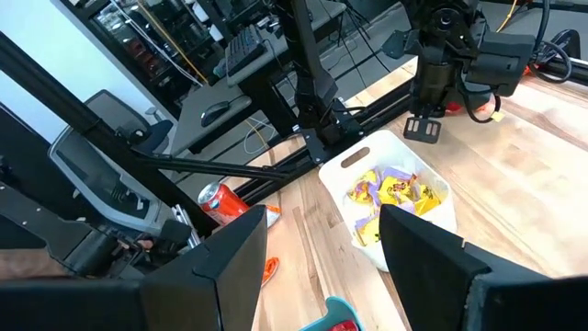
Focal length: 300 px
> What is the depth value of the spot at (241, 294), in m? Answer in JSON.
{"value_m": 0.07}
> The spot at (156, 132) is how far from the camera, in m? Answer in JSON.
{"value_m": 3.03}
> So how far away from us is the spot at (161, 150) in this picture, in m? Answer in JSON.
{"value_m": 3.00}
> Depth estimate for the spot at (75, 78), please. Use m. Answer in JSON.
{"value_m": 2.86}
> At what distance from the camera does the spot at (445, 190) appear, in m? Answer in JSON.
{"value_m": 0.37}
